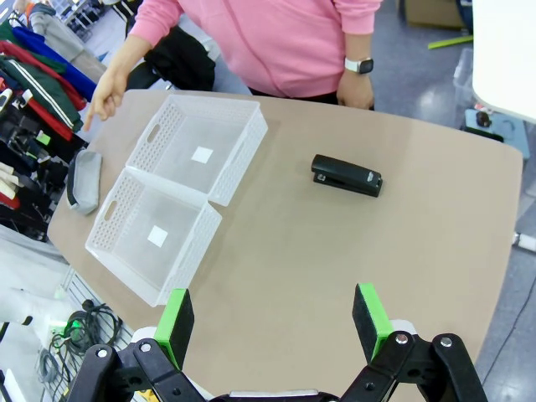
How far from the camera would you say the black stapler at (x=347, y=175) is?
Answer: From where the picture was taken, the black stapler at (x=347, y=175) is about 46.7cm away.
